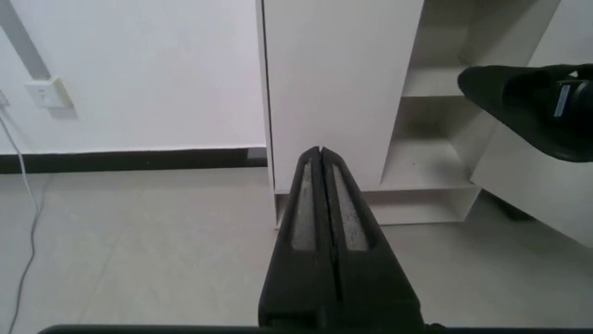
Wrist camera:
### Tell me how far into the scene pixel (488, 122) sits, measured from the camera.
56.1 cm.

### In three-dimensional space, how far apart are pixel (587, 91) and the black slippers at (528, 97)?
4.7 cm.

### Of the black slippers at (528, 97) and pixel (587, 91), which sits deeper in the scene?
The black slippers at (528, 97).

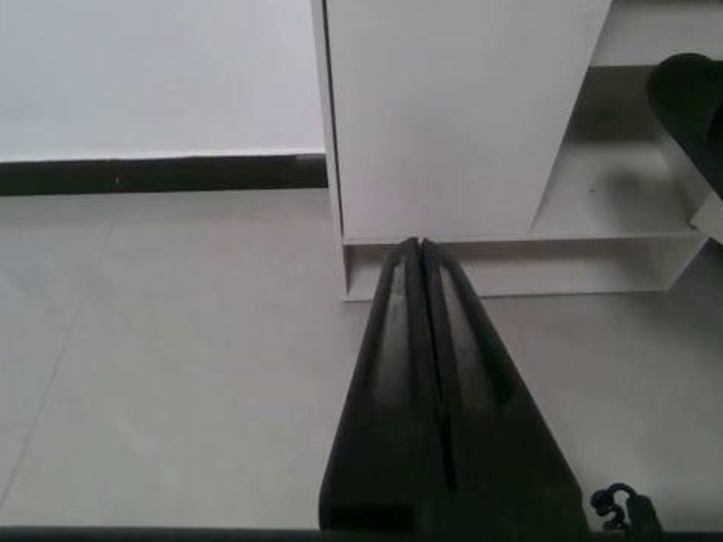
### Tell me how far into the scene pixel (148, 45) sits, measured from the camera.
59.0 cm.

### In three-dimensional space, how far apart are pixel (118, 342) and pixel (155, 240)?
15.8 cm.

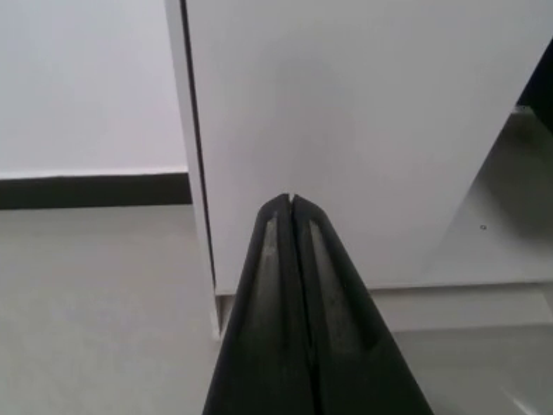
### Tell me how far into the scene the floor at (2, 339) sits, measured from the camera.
52.0 cm.

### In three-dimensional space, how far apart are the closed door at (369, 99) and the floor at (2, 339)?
50.2 cm.

